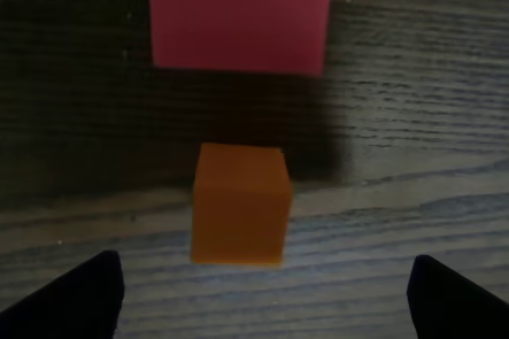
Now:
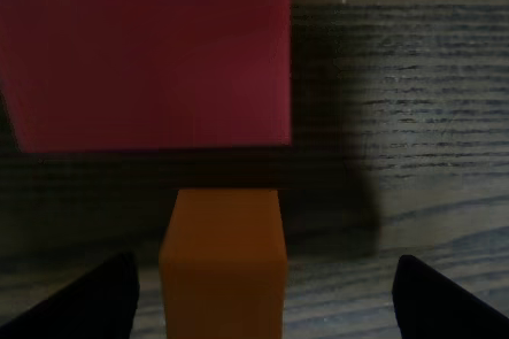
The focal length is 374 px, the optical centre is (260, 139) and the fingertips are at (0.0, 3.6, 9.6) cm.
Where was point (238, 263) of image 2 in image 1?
[255, 192]
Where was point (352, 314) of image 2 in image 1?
[334, 265]
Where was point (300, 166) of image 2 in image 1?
[302, 130]
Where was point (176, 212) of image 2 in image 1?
[201, 157]
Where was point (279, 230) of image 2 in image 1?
[285, 174]
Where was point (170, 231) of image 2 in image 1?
[198, 169]
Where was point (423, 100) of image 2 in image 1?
[402, 84]
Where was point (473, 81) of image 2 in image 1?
[443, 72]
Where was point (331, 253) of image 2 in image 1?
[320, 209]
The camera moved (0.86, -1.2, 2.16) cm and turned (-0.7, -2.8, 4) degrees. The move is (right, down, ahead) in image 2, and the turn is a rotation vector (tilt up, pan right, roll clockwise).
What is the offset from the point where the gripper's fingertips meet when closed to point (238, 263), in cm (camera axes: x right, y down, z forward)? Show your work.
Same point in image 1: (255, 192)
Lens distortion: small
With the camera's turn undone = (255, 192) rotated by (0.7, 2.8, -4) degrees = (277, 187)
Shift in y = 187 - 263 = -76 px
Pixels from centre = 187 - 139 = 48 px
Depth = (focal length × move down - pixels from centre × move ahead) / shift = (374 × (-1.2) - 48 × 2.16) / (-76) = (-448.8 - 103.68) / (-76) = -552.48 / (-76) = 7.3 cm
Right of the camera = (x - centre x) × depth / focal length = (238 - 260) × 7.3 / 374 = -0.4 cm
Down from the camera = (y - centre y) × depth / focal length = (263 - 139) × 7.3 / 374 = 2.4 cm
From the fingertips = (right, down, depth) - fingertips = (-0.4, 2.4, 7.3) - (0.0, 3.6, 9.6) = (-0.4, -1.2, -2.3) cm
Between the fingers? no
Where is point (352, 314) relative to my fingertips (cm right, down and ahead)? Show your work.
Same point in image 1: (334, 265)
Lens distortion: small
With the camera's turn undone = (334, 265) rotated by (0.7, 2.8, -4) degrees = (361, 255)
Shift in y = 255 - 314 = -59 px
Pixels from centre = 255 - 139 = 116 px
Depth = (focal length × move down - pixels from centre × move ahead) / shift = (374 × (-1.2) - 116 × 2.16) / (-59) = (-448.8 - 250.56) / (-59) = -699.36 / (-59) = 11.9 cm
Right of the camera = (x - centre x) × depth / focal length = (352 - 260) × 11.9 / 374 = 2.9 cm
Down from the camera = (y - centre y) × depth / focal length = (314 - 139) × 11.9 / 374 = 5.6 cm
From the fingertips = (right, down, depth) - fingertips = (2.9, 5.6, 11.9) - (0.0, 3.6, 9.6) = (2.9, 2.0, 2.3) cm
Between the fingers? no
